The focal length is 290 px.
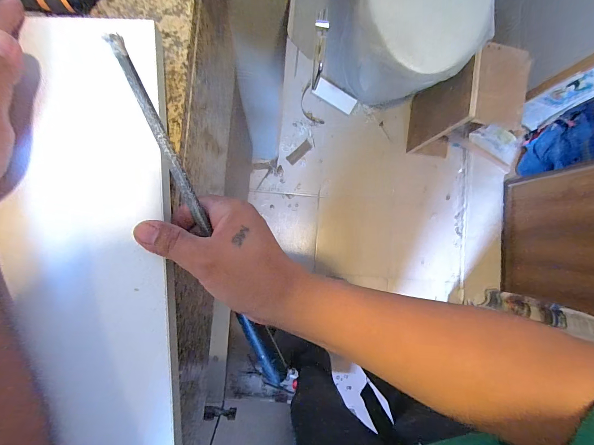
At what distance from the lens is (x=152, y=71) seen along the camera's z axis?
0.23 meters

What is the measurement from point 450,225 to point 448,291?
27.5 centimetres

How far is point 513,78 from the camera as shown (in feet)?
2.76

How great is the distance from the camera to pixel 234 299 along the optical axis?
20.5 centimetres

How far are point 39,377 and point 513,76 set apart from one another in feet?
3.79

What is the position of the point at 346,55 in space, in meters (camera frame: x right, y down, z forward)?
(0.207, -0.697, 1.216)

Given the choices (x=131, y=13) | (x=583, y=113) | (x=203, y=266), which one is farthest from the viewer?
(x=583, y=113)

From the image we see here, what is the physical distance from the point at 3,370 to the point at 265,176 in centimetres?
100.6

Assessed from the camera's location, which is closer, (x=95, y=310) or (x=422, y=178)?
(x=95, y=310)

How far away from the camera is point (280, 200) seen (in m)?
1.15

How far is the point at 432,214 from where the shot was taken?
4.072 feet

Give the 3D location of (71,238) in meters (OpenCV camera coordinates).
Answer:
(-0.169, 0.012, 0.218)

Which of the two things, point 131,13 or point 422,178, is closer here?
point 131,13

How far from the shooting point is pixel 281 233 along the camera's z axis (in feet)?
3.77

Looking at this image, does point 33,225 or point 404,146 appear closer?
point 33,225

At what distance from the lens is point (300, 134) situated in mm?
1189

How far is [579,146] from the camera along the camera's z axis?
120.8 cm

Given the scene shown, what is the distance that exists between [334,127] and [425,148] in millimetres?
399

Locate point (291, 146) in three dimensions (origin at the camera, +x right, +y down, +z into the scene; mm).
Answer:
(-21, -307, 1183)

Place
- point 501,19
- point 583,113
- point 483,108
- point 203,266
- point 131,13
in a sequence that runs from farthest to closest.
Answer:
point 583,113
point 501,19
point 483,108
point 131,13
point 203,266

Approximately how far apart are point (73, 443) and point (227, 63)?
0.46 m

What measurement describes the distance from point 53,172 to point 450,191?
1310 millimetres

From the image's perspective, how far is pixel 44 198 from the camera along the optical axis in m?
0.22
